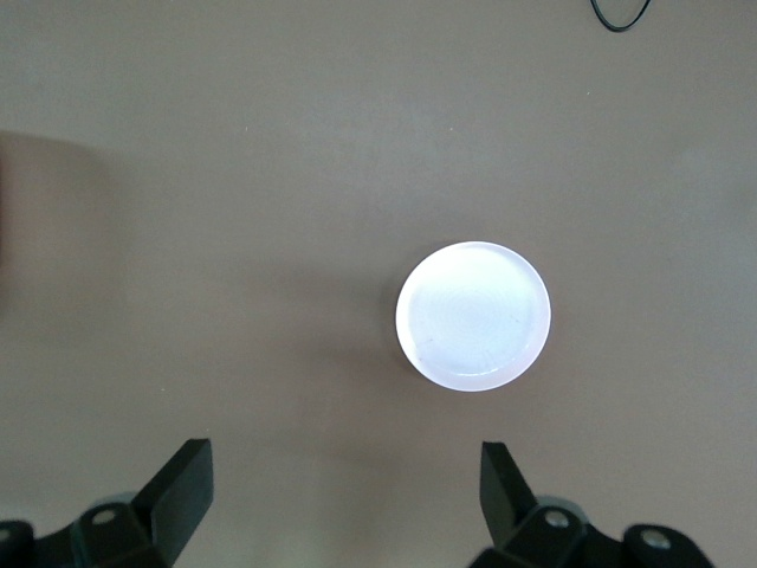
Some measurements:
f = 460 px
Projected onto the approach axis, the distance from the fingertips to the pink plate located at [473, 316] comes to 0.398 m.
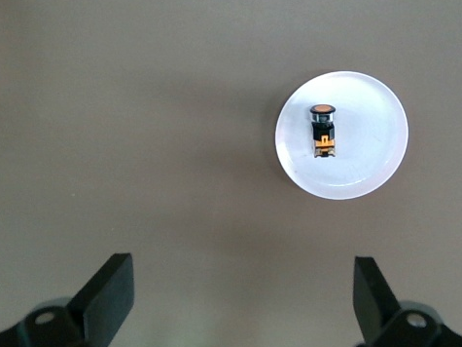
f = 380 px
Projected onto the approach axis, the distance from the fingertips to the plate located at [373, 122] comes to 0.373 m.
